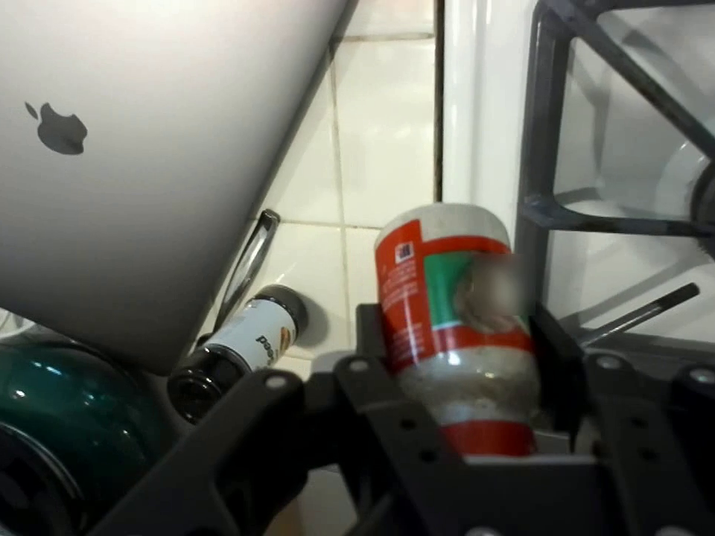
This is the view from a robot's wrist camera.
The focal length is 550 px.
Can you tell me whether the point at [430, 89] or the point at [581, 479] is closer to the camera? Format: JSON
=> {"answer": "point at [581, 479]"}
Give the pixel coordinates of a green kettle. Format: JSON
=> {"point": [52, 394]}
Does the photo show a laptop? Format: JSON
=> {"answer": true}
Where along the depth axis is the point at [357, 66], counting from the camera, in metres? Format: JSON
=> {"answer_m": 0.313}
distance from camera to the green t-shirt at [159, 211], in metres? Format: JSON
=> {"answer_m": null}
